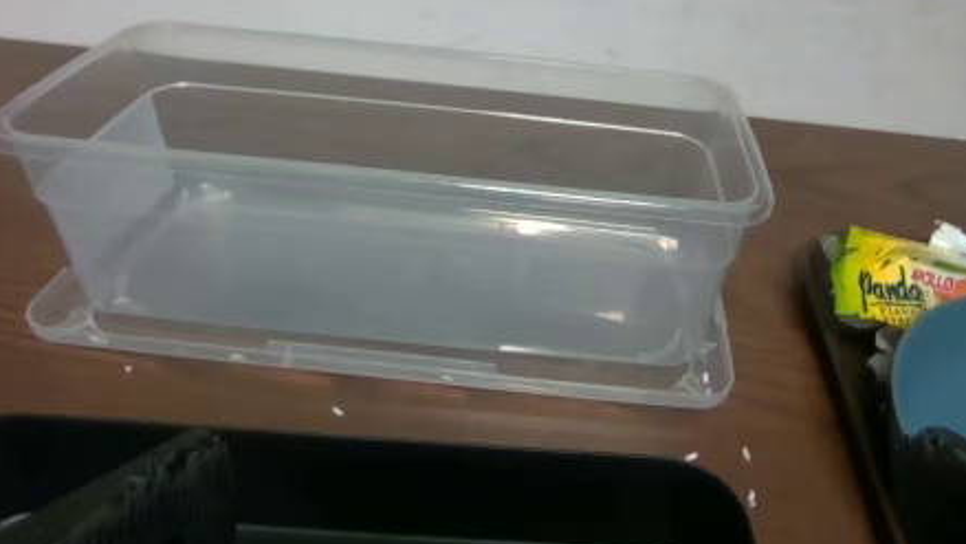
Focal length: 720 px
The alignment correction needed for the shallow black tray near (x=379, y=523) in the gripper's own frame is 66 mm to the left and 141 mm down.
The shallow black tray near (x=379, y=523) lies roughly 191 mm from the fingertips.
